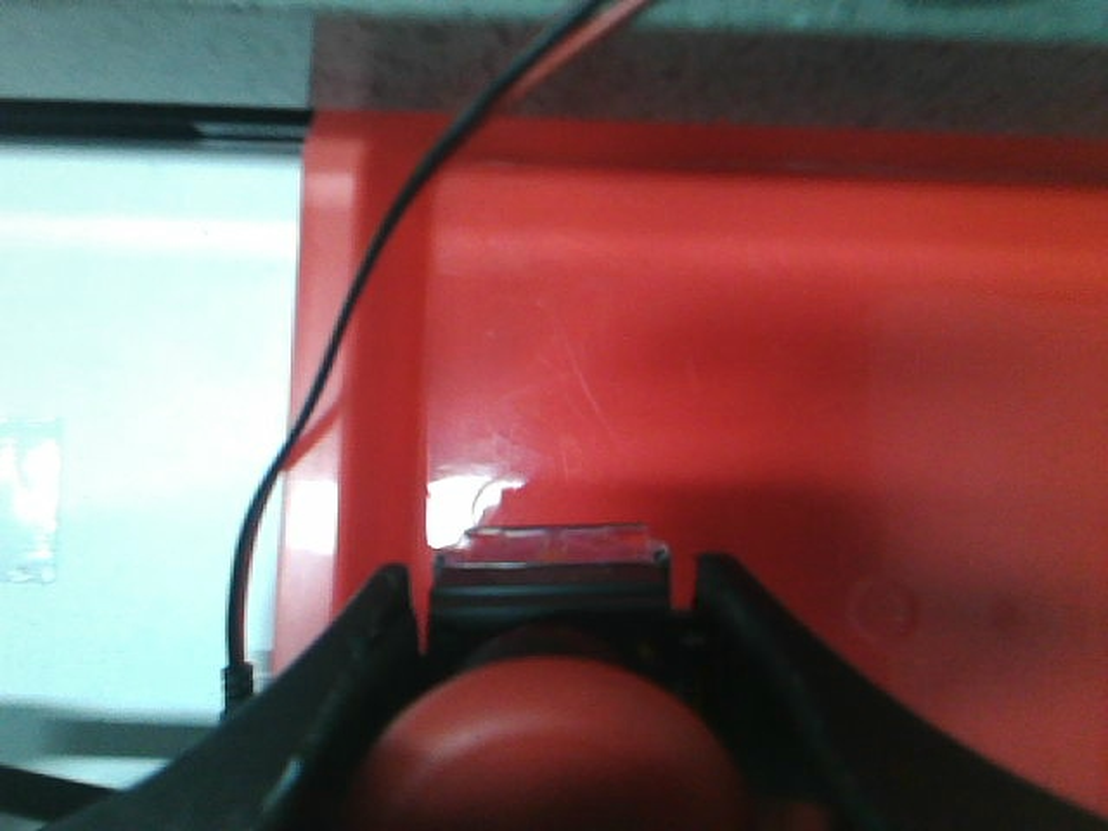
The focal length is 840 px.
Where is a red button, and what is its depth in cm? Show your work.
Location: (549, 743)
Opposite edges: (378, 743), (719, 743)
Size in pixels = 719 - 378 = 341 px
Actual size ~ 3.1 cm
Depth = focal length * actual size / size in pixels = 840 * 3.1 / 341 = 7.6 cm
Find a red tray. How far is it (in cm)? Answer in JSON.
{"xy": [779, 380], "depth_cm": 19.4}
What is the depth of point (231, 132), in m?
0.198
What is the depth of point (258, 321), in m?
0.204
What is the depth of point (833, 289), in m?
0.195
